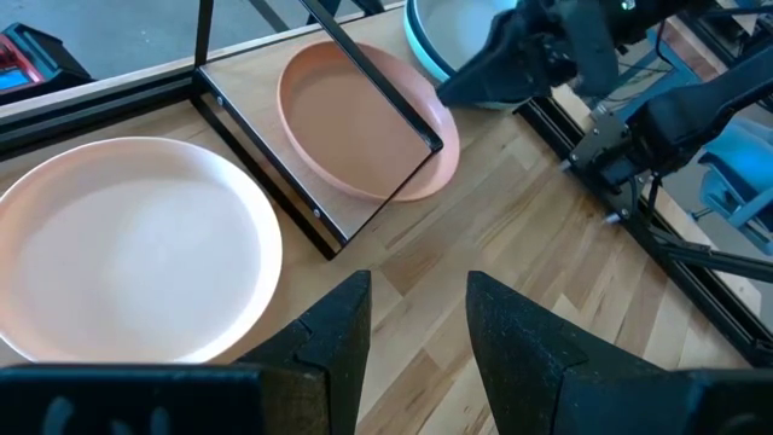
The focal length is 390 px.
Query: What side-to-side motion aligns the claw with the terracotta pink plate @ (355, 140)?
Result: Roughly 4.3 cm left.
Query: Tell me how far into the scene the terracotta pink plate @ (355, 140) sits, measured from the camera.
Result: Roughly 37.8 cm.
